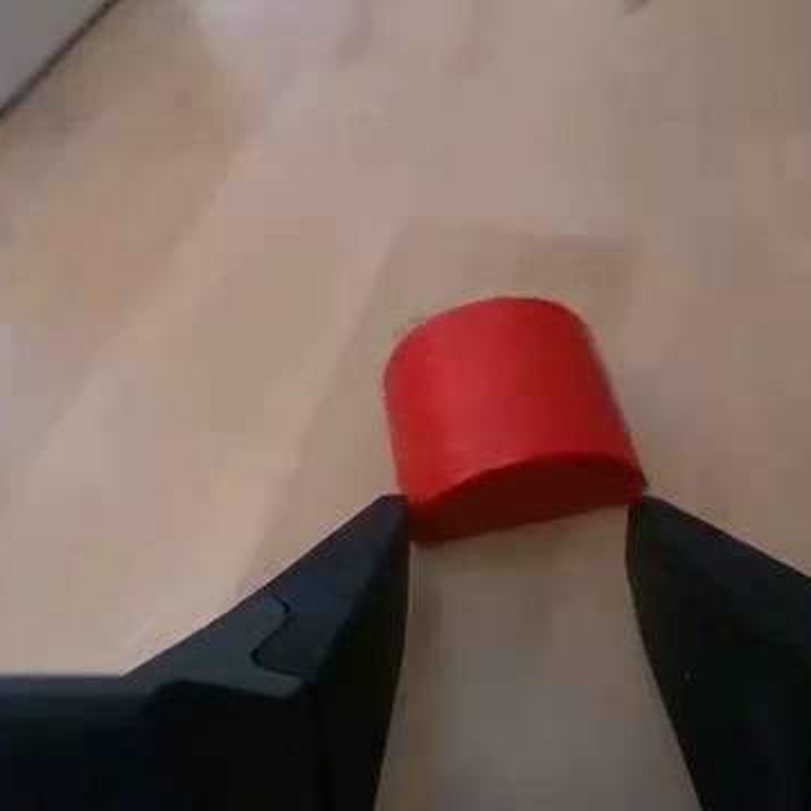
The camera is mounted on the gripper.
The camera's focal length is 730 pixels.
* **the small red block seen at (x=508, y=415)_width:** 36mm
